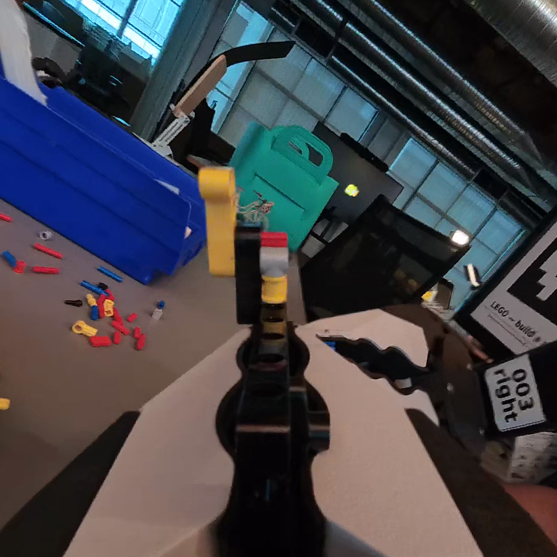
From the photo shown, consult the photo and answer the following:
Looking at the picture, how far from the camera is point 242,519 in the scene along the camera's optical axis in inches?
2.71

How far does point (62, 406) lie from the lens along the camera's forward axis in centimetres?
23.1

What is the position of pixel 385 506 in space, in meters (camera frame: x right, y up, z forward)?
(0.018, -0.040, 0.066)

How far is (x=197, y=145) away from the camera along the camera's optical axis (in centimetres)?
404.1

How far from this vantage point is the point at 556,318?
633mm

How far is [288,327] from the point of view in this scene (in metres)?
0.129

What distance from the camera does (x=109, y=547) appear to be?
5.8 cm

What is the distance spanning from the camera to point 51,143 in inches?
16.87

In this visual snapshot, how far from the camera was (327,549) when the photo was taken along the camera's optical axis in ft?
0.207

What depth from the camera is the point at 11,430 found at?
7.79 inches
